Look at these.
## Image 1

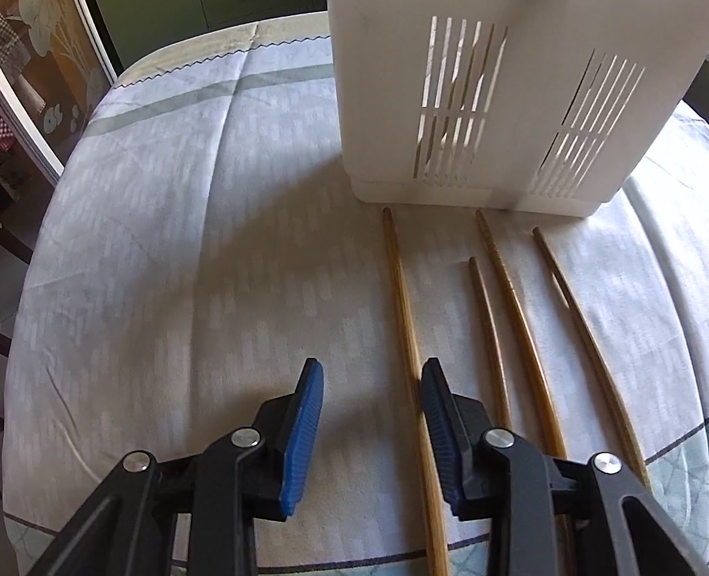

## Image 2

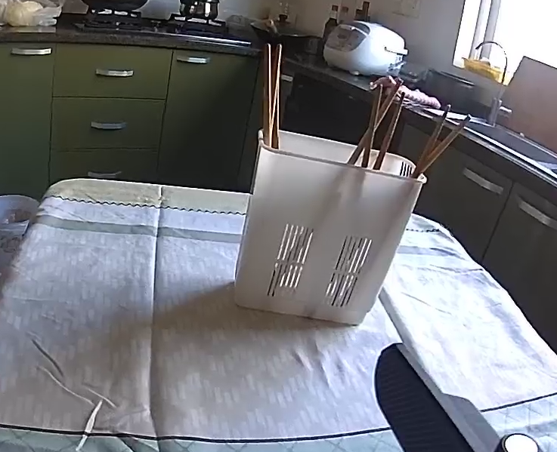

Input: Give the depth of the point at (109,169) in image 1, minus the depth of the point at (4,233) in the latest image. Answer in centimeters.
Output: -117.3
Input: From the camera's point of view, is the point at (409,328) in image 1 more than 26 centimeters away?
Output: No.
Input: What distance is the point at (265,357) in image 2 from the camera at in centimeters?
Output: 38.3
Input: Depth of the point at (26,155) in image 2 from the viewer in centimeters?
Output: 164.2
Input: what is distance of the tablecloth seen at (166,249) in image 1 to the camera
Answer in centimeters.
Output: 16.7
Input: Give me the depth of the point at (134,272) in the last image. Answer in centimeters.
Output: 44.3
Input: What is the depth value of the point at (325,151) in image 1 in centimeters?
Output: 19.0
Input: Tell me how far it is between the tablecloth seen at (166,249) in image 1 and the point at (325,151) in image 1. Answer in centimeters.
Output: 9.9
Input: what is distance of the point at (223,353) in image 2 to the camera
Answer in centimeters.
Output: 37.5
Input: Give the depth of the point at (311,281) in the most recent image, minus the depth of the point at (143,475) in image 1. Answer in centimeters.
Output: 36.1
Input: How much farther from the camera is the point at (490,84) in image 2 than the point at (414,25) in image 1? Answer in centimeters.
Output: 153.6
